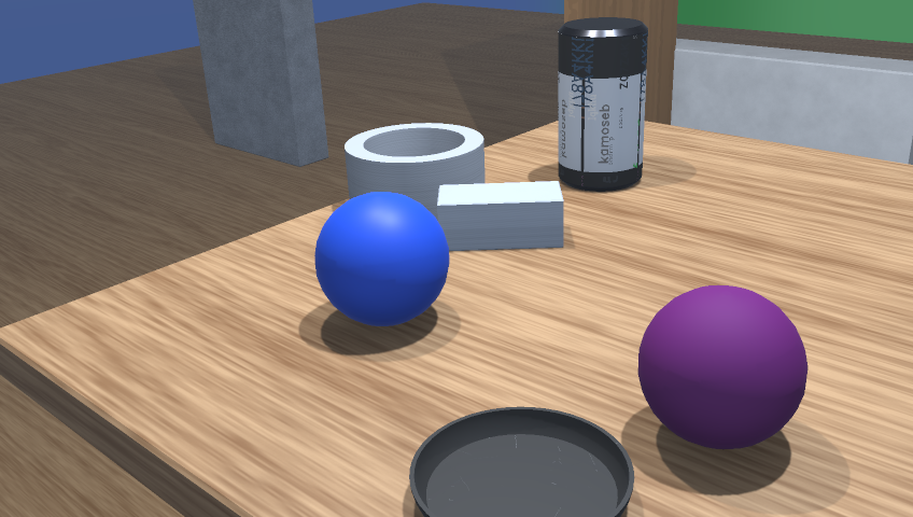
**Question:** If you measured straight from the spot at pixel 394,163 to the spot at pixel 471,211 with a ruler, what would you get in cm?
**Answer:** 7 cm

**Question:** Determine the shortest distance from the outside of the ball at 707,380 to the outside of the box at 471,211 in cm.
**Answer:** 18 cm

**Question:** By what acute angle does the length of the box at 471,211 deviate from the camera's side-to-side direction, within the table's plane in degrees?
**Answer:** 1°

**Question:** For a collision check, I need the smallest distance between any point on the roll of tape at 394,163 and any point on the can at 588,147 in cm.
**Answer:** 6 cm

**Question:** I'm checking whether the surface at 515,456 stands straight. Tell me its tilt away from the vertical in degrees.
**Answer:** 90°

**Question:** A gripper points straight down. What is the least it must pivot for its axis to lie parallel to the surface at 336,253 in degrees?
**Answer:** 26°

